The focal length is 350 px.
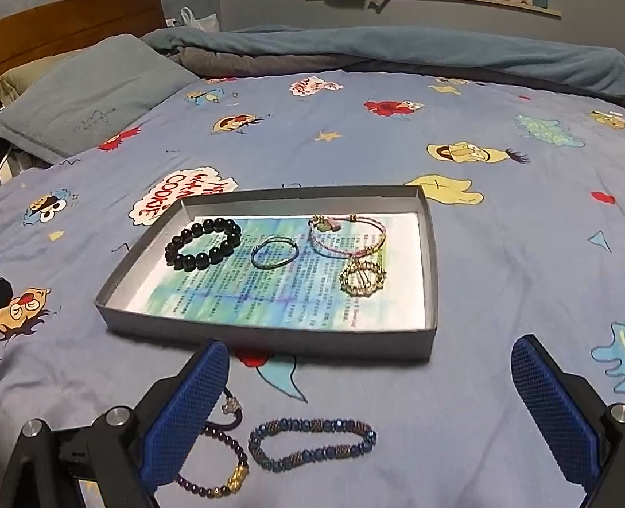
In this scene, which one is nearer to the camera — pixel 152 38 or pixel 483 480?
pixel 483 480

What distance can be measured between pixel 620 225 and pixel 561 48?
0.895 metres

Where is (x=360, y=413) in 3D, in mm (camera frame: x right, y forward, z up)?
(27, 206, -101)

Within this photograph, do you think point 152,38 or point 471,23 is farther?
point 471,23

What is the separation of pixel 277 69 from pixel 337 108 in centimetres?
49.5

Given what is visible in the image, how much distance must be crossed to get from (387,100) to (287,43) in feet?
1.787

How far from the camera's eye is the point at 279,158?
544mm

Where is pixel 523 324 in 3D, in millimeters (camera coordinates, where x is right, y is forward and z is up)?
(160, 232, -56)

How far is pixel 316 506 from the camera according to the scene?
159 mm

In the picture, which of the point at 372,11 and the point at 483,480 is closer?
the point at 483,480

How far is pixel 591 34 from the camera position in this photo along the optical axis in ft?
4.397

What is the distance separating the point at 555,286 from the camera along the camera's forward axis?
0.254 metres

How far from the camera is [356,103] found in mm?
746

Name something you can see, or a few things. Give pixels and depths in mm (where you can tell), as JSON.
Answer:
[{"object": "gold bracelet", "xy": [364, 279]}, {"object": "pink cord bracelet", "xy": [348, 236]}, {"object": "thin silver ring bangle", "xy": [274, 253]}, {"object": "wooden headboard", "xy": [27, 35]}, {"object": "blue bead bracelet", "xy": [312, 443]}, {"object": "shallow grey tray", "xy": [268, 336], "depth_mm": 239}]

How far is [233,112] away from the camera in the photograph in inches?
30.83

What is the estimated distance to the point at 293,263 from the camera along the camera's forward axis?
338 mm

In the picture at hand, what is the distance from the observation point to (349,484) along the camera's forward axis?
0.549 ft

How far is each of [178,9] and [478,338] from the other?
2.252 meters
